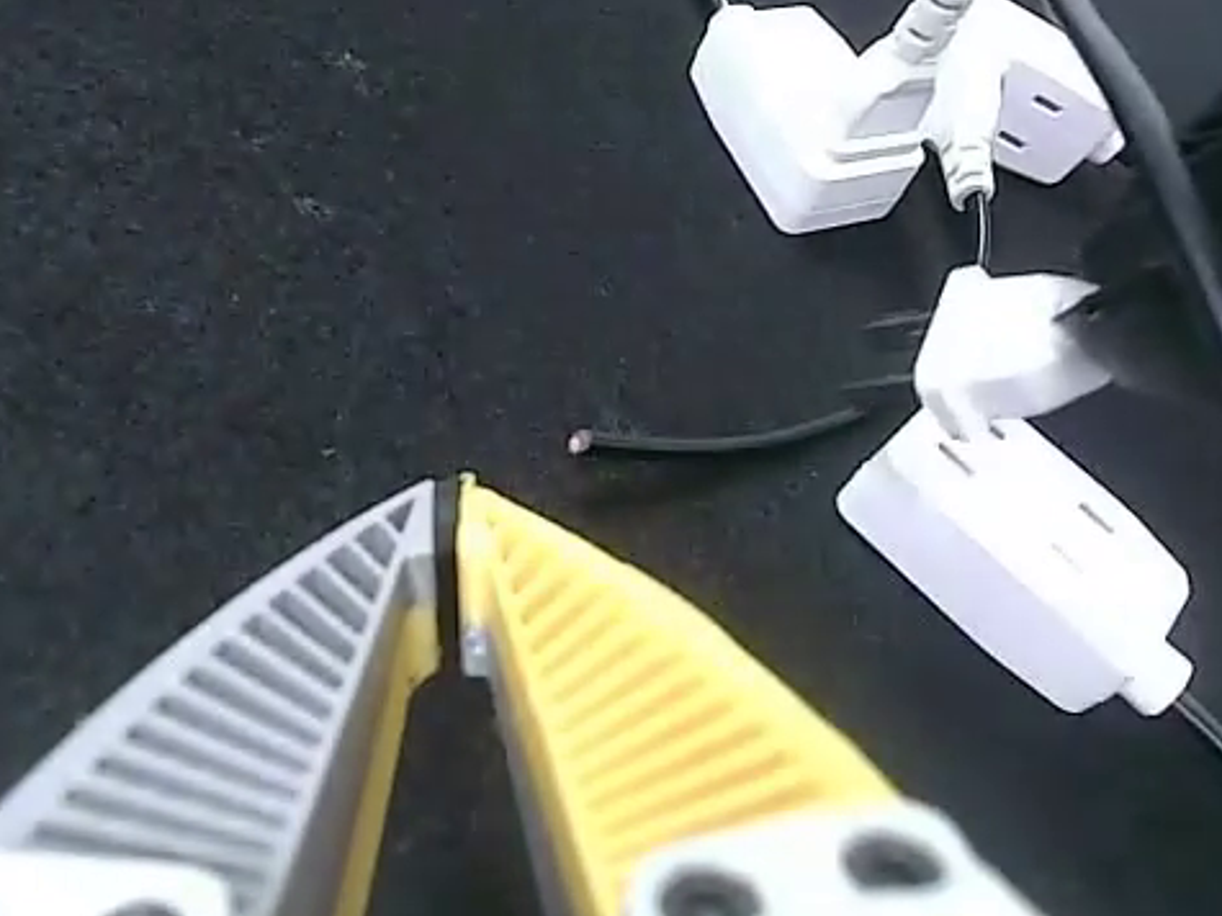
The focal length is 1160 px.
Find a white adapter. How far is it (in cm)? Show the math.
Location: (1007, 536)
Endpoints: (970, 637), (1102, 489)
Apparent size = sqrt((1102 - 970)^2 + (637 - 489)^2) = 198 px
Actual size ≈ 3.2 cm
Depth = focal length * actual size / apparent size = 1160 * 3.2 / 198 = 18.7 cm
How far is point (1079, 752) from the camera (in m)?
0.19
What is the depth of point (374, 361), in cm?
18.6
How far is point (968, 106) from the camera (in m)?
0.25
